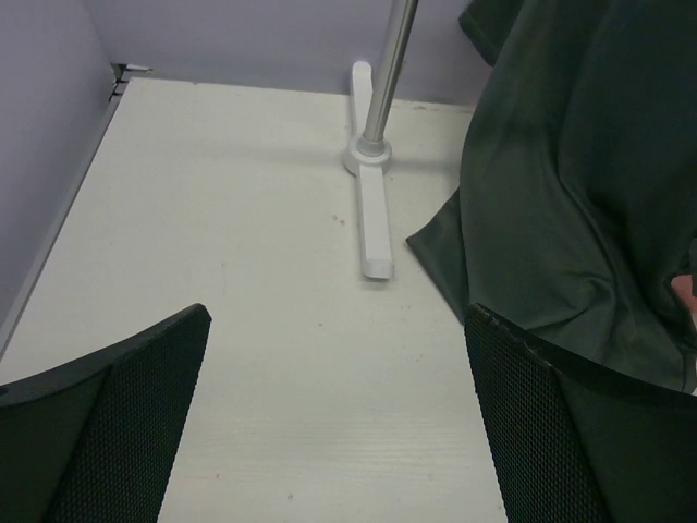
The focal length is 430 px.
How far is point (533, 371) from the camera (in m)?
0.094
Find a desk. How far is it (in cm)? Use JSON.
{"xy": [240, 251], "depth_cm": 46.3}
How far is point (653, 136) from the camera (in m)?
0.413
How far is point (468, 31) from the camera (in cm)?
57.0
